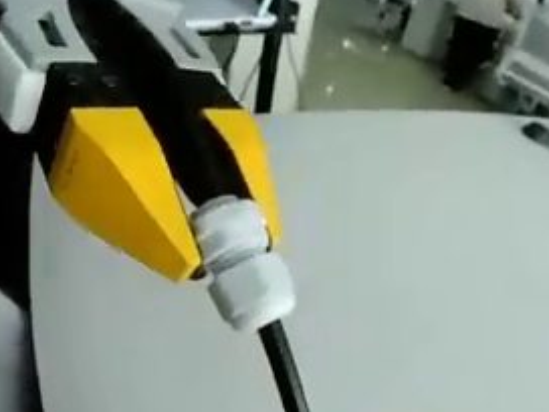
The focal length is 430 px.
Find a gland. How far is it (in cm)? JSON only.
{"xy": [245, 267], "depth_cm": 9.7}
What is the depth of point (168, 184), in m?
0.10
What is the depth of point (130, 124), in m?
0.10
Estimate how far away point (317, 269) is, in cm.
39.7
